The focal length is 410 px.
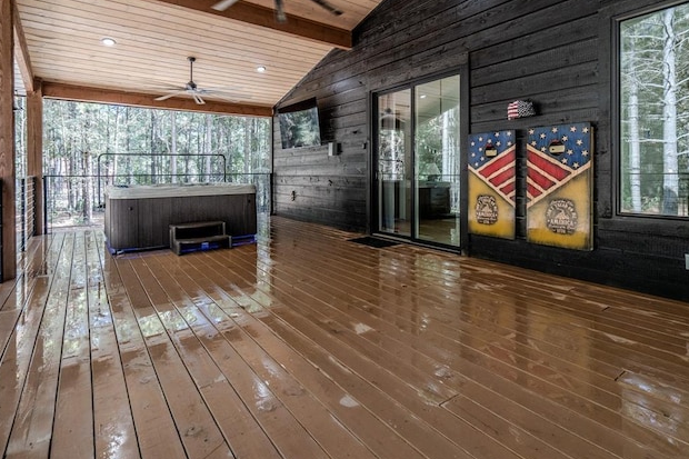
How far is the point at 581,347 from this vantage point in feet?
6.77

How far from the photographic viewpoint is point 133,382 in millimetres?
1730

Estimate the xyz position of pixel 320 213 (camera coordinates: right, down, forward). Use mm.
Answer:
(-414, -270, 7105)

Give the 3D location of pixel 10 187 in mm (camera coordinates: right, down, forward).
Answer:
(-2786, -352, 3432)

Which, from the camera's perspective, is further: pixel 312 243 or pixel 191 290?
pixel 312 243

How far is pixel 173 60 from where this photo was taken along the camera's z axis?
6202mm

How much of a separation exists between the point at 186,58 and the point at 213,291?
14.9 ft

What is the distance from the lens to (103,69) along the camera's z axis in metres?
6.23

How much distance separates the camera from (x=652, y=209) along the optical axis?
2983 mm

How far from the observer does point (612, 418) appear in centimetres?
145

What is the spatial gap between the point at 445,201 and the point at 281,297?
2.55 meters

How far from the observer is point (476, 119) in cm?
422

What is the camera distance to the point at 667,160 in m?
2.93

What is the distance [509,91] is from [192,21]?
4.02 meters

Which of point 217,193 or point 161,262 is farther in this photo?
point 217,193

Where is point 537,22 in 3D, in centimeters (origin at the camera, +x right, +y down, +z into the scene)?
(171, -183, 361)

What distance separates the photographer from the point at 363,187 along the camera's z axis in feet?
19.8

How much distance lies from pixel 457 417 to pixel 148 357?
1.45 metres

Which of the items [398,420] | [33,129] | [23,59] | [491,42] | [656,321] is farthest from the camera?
[33,129]

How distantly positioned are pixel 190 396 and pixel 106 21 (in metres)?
5.20

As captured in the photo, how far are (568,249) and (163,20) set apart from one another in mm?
5323

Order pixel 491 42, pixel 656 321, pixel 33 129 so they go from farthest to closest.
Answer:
pixel 33 129 → pixel 491 42 → pixel 656 321

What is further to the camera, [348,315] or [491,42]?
[491,42]
